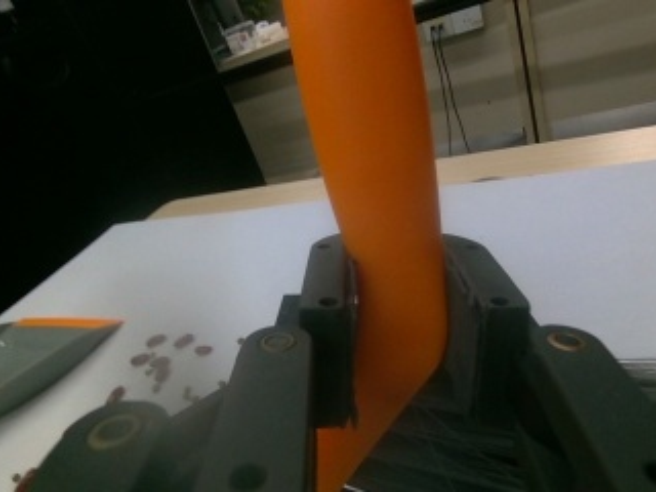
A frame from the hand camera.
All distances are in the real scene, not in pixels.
the point at [544, 372] → the point at [70, 285] length: 60.3 centimetres
dist the point at [283, 107] to the point at [480, 222]: 143.4 centimetres
the point at [572, 158] distance from the point at [435, 39]: 107.2 centimetres
the point at [70, 285] camera distance: 55.7 centimetres
distance from camera to the point at [372, 271]: 8.6 centimetres
deeper of the point at [544, 372] and the point at [572, 158]: The point at [572, 158]
the point at [435, 39] depth (from camera): 131.2 centimetres
